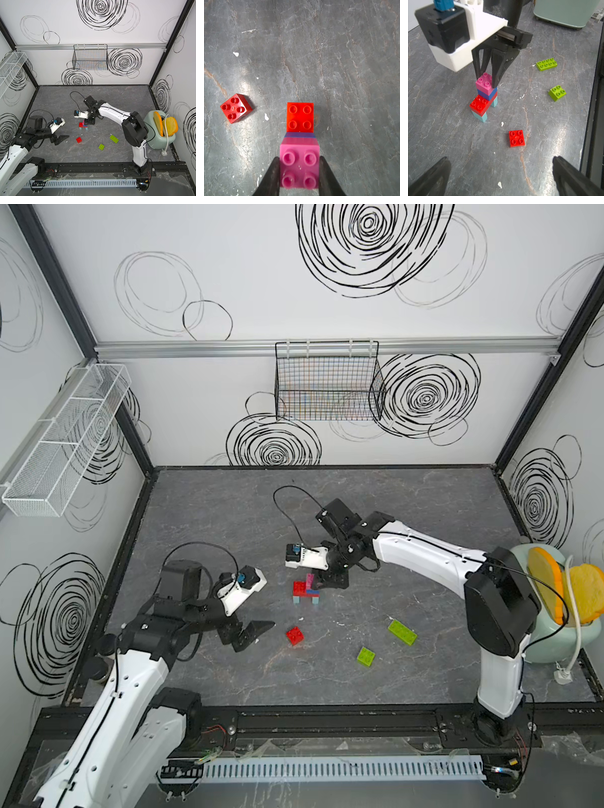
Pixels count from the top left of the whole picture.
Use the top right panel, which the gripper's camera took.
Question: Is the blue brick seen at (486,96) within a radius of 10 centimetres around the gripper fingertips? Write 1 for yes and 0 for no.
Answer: 0

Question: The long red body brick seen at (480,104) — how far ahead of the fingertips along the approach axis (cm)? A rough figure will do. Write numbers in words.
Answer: Fourteen centimetres.

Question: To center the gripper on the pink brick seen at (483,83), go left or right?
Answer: Left.

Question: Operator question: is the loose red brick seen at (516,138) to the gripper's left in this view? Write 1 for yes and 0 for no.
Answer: 0

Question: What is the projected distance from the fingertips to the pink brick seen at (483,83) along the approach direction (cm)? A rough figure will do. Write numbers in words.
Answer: Fourteen centimetres.

